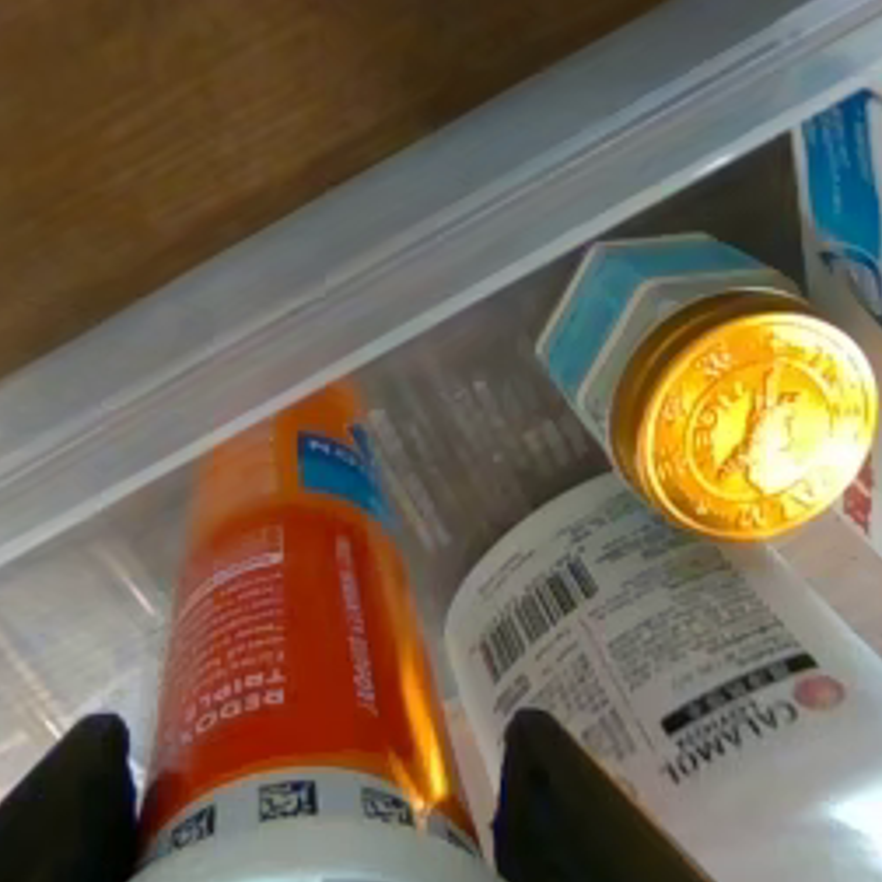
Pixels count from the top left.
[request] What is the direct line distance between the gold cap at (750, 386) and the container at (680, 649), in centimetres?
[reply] About 4cm.
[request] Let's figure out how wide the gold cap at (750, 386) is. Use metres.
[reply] I'd estimate 0.04m.
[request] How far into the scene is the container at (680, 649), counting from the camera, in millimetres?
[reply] Approximately 173mm.
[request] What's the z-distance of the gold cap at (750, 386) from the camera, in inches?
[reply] It's about 7in away.
